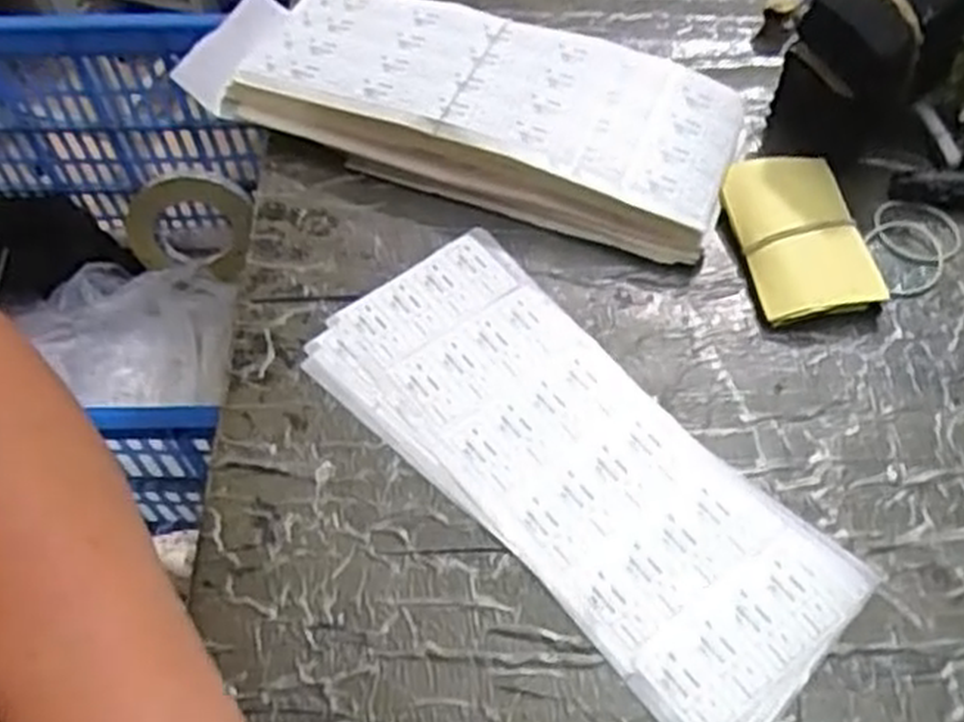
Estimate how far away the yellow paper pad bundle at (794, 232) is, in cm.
49.4
